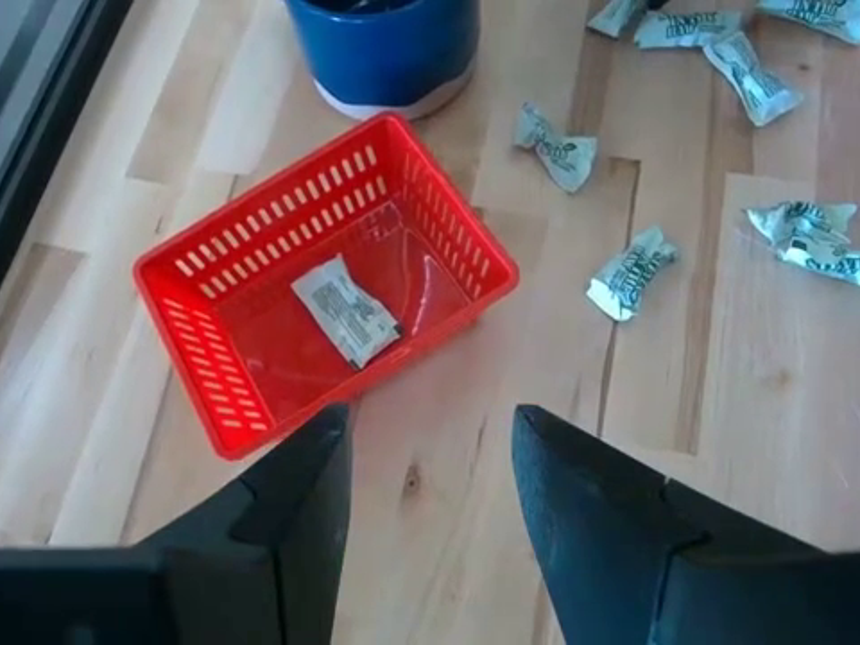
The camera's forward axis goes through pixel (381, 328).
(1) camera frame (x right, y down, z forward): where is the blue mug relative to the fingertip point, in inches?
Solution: (-0.2, -6.3, 7.0)
